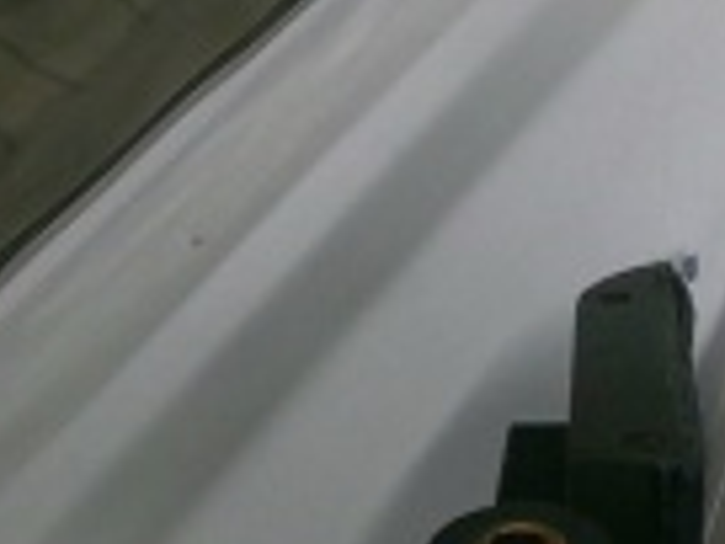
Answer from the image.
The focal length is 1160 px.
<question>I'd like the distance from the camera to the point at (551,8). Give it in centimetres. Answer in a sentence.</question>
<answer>From the lens, the point at (551,8) is about 14.0cm away.</answer>
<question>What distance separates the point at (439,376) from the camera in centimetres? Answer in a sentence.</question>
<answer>In this image, the depth of the point at (439,376) is roughly 11.8cm.</answer>
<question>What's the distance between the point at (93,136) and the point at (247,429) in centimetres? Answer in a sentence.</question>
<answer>The estimated distance from the point at (247,429) to the point at (93,136) is 3.3cm.</answer>
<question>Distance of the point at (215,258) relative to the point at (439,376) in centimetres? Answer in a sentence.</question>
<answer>The vector from the point at (439,376) to the point at (215,258) has a length of 2.7cm.</answer>
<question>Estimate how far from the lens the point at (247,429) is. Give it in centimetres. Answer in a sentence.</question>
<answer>Relative to the camera, the point at (247,429) sits at a depth of 11.8cm.</answer>
